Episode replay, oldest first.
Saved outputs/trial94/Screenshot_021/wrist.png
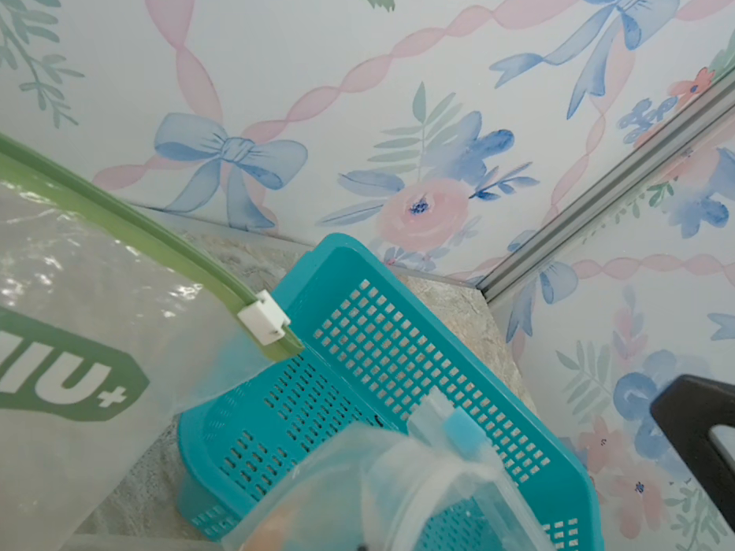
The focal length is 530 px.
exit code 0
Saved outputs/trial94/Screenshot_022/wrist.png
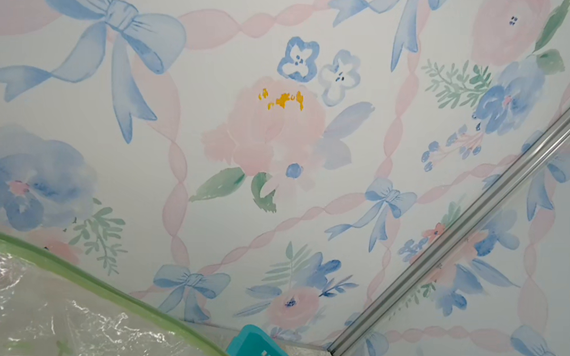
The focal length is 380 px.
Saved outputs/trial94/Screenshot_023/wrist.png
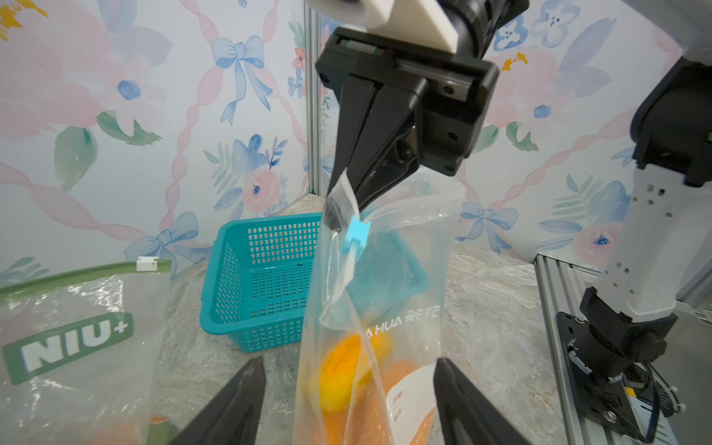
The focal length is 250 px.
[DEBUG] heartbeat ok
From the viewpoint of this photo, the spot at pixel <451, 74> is 13 cm away.
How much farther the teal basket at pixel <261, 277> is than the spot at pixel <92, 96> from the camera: 18 cm.
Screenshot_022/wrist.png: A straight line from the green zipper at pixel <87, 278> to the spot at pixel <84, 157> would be 26 cm long.
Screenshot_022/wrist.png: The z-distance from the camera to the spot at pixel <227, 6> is 45 cm.
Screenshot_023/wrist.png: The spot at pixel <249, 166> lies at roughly 66 cm from the camera.
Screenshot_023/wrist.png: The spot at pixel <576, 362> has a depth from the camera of 42 cm.
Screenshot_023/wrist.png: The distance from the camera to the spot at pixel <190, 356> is 39 cm.
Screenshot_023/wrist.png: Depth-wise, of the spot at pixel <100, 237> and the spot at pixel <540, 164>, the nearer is the spot at pixel <100, 237>.
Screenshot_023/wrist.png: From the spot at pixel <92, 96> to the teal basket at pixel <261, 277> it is 38 cm.
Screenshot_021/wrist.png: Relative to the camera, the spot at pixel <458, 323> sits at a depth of 74 cm.
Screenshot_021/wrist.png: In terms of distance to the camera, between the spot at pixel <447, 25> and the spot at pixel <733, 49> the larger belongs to the spot at pixel <733, 49>.
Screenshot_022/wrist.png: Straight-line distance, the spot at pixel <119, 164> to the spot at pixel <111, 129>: 5 cm.
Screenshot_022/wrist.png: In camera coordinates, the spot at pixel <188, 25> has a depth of 44 cm.
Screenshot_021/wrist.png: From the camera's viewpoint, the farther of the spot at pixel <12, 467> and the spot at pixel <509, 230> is the spot at pixel <509, 230>.
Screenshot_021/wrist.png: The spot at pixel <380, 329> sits 51 cm from the camera.
